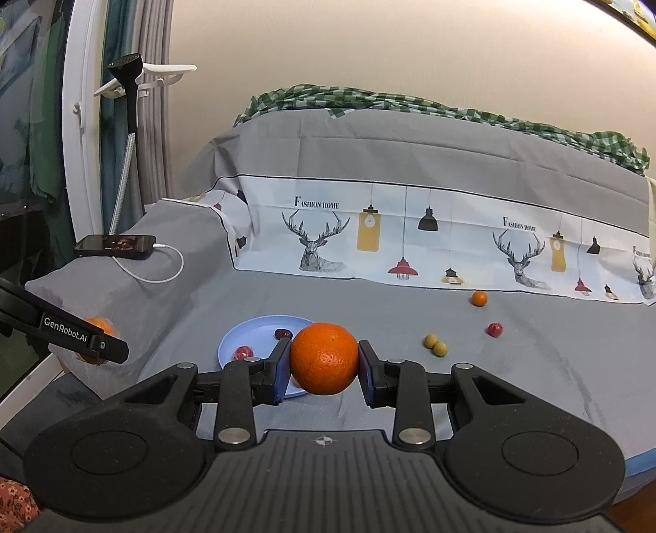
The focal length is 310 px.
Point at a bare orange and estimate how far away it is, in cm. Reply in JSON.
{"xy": [323, 358], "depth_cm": 12.2}
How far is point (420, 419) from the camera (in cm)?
6.4
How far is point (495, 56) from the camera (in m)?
0.75
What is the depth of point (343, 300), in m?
0.68
